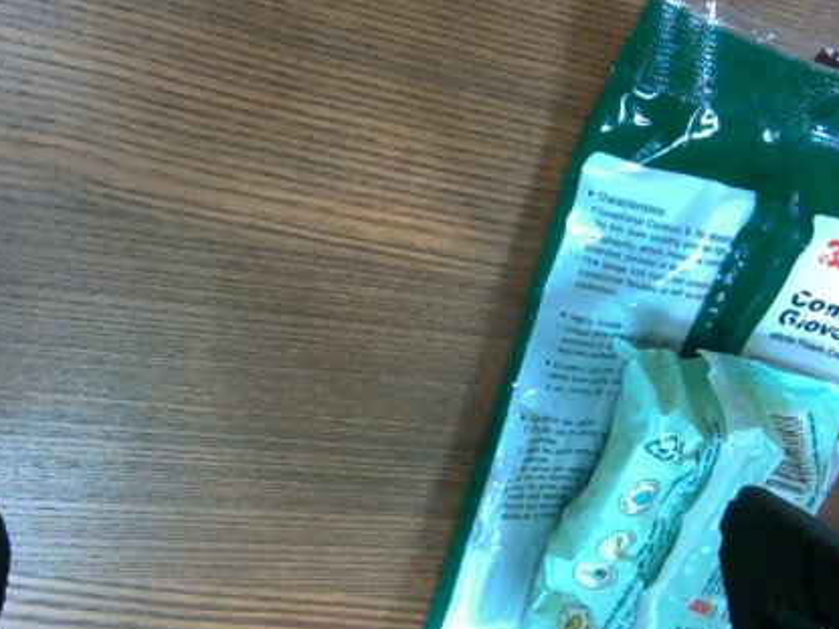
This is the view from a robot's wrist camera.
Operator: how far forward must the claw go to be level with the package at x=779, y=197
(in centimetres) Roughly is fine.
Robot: Approx. 11 centimetres.
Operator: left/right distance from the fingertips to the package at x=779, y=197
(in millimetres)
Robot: 114 millimetres right to line up with the package at x=779, y=197.
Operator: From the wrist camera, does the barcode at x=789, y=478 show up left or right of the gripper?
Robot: Easy: right.
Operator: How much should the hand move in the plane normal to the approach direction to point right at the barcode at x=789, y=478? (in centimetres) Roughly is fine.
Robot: To center the barcode at x=789, y=478 on the tool axis, the gripper moves 12 centimetres right and 6 centimetres down.
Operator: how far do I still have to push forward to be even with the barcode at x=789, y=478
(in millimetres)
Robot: 72 millimetres along the approach axis.
